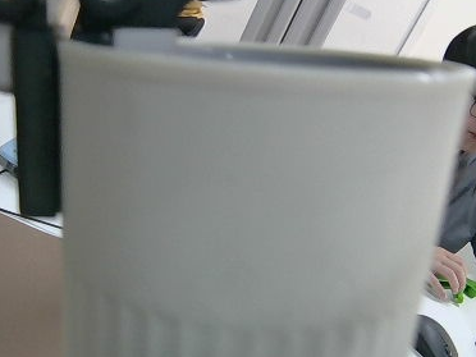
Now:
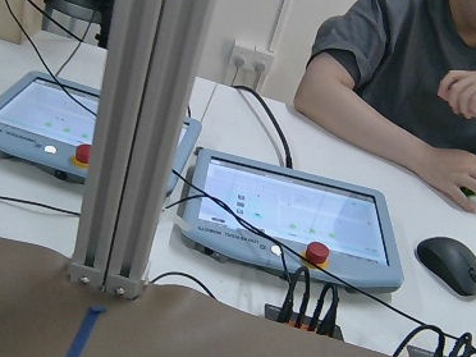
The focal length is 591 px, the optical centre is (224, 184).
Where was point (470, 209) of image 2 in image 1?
[440, 295]
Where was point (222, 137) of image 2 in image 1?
hidden
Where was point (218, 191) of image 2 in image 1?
hidden
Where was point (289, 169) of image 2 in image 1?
hidden
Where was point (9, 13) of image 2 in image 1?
hidden
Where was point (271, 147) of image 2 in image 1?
hidden
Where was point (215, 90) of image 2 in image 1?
hidden
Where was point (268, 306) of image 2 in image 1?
hidden
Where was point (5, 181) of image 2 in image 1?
hidden
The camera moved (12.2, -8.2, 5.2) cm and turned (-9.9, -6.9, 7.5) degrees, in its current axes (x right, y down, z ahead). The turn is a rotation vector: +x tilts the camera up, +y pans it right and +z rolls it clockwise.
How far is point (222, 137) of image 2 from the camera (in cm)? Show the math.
Match in image 1: hidden, so can't triangulate
Estimated depth ≈ 101.5 cm
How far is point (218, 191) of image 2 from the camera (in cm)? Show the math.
Match in image 1: hidden, so can't triangulate
Estimated depth ≈ 83.2 cm
